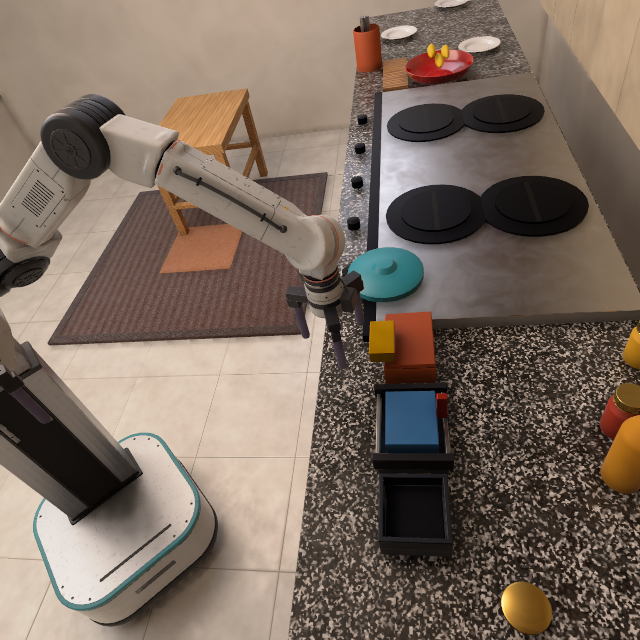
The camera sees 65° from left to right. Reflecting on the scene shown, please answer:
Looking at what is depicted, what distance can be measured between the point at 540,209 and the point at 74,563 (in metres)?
1.703

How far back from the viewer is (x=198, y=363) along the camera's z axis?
2.411m

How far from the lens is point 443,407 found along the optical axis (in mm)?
861

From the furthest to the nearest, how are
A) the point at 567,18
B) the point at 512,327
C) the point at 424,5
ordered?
the point at 424,5
the point at 567,18
the point at 512,327

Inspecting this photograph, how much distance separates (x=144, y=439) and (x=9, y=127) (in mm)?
3449

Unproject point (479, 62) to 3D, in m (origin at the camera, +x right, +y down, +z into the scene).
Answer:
(0.643, -1.038, 2.012)

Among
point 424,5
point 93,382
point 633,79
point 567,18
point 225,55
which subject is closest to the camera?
point 633,79

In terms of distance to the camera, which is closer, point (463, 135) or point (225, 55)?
point (463, 135)

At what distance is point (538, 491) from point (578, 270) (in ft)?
1.717

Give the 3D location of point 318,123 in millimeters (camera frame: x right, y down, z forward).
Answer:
(-12, -1510, 3836)

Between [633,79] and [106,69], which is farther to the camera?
[106,69]

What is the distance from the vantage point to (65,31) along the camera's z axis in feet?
11.556

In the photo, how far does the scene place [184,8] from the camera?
10.966 feet

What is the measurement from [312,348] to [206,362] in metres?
0.520

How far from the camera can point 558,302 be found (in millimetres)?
1043

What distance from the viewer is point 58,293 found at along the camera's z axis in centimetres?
300.4

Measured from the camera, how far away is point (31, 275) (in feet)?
3.281

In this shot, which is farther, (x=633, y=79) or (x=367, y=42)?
(x=367, y=42)

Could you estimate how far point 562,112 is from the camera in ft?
9.772

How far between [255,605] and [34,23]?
397.6 cm

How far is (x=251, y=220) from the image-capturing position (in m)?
0.783

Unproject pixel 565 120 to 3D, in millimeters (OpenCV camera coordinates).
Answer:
(1441, -1171, 2930)

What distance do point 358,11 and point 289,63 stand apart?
578 mm
